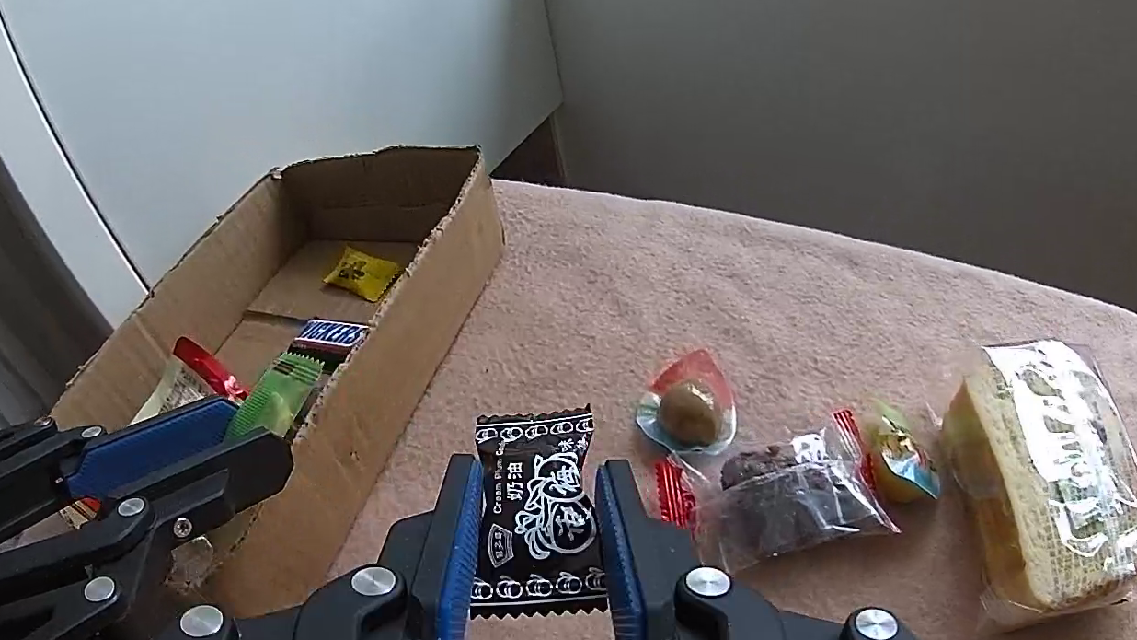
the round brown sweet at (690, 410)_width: 2.7 cm
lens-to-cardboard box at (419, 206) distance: 33.4 cm
